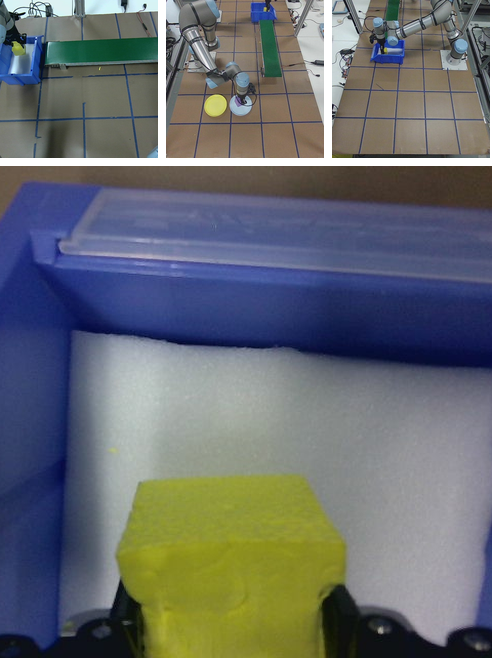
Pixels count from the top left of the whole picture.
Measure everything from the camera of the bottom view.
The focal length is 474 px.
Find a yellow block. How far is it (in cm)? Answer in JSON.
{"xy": [232, 577], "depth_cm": 13.4}
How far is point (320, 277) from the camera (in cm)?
15.2
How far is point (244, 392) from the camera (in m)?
0.187
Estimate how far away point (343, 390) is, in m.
0.185
